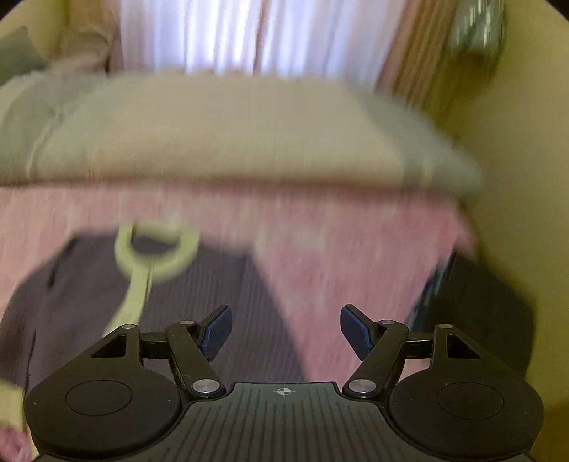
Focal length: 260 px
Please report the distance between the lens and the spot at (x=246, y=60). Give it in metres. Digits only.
1.4
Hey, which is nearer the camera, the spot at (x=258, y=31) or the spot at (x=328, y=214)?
spot at (x=328, y=214)
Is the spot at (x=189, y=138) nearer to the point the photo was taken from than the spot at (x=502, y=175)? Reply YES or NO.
YES
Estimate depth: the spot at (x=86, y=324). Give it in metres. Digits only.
0.4
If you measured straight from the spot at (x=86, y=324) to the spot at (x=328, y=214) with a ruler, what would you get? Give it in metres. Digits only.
0.6
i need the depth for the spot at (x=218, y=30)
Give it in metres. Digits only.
1.2
